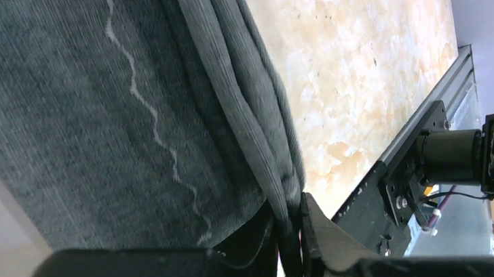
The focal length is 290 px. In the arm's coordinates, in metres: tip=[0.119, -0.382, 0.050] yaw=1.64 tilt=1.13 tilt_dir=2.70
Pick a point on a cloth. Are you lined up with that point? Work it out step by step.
Cloth: pixel (148, 150)
Spot straight below the gripper: (243, 195)
Error right in the picture ≈ -0.057 m
Error up in the picture ≈ 0.024 m
Picture right, in the arm's axes = (cos(yaw), sin(yaw)) = (cos(1.64), sin(1.64)) = (-0.069, 0.998)
Picture up, in the arm's axes = (-sin(yaw), cos(yaw)) = (-0.998, -0.069)
Move = error right × picture right + error up × picture up = -0.057 × (-0.069, 0.998) + 0.024 × (-0.998, -0.069) = (-0.020, -0.059) m
New position = tip + move = (0.119, -0.382) + (-0.020, -0.059) = (0.099, -0.441) m
Distance to move = √((-0.020)² + (-0.059)²) = 0.062 m
Lined up (within 0.02 m)? 0.062 ≥ 0.02, so no
